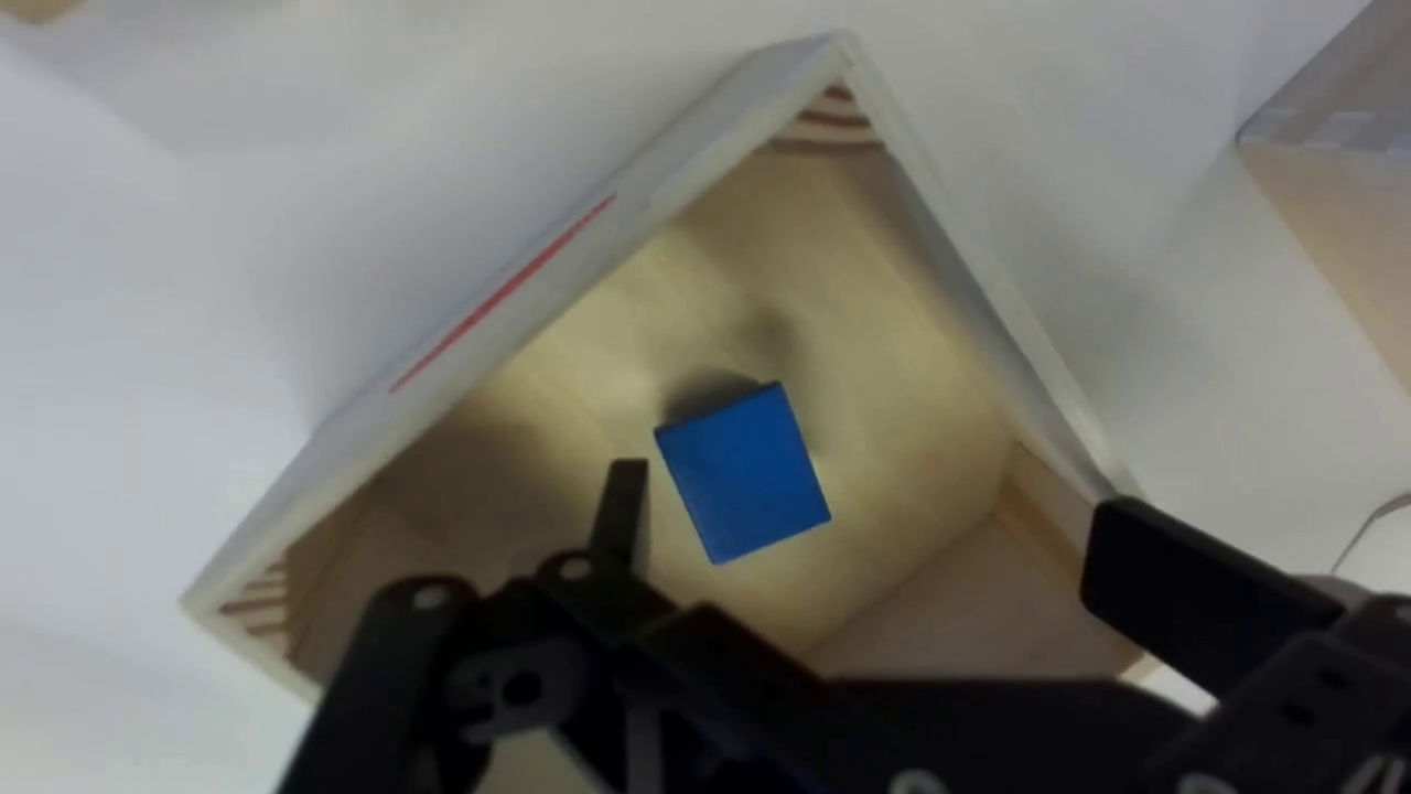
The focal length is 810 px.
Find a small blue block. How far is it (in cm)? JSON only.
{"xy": [732, 450], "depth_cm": 17.8}
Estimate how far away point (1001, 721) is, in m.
0.09
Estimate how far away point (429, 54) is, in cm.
15.8
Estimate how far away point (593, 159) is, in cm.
16.9
